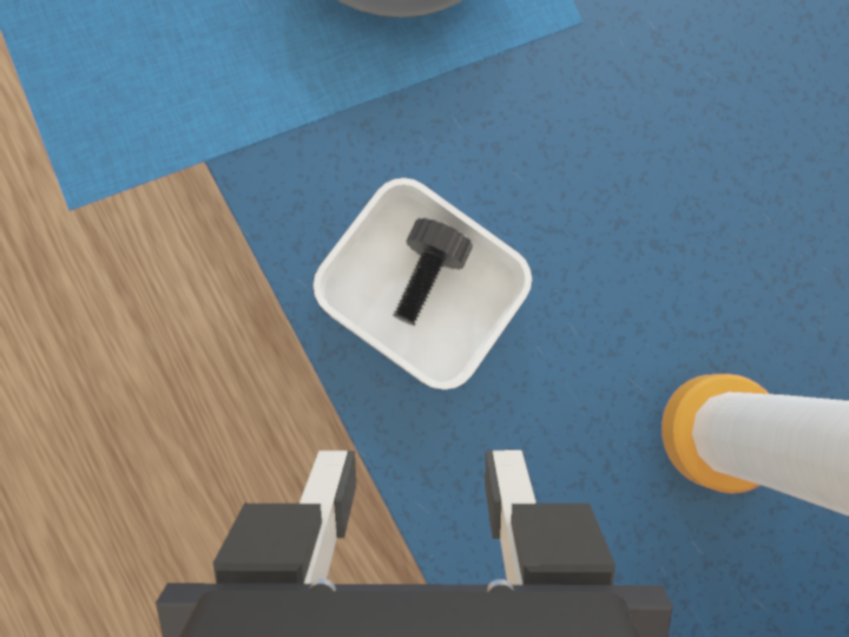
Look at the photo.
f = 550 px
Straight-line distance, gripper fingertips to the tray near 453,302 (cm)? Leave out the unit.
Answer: 28.0
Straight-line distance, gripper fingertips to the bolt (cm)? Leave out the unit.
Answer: 26.0
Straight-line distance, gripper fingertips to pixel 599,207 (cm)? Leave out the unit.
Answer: 35.5
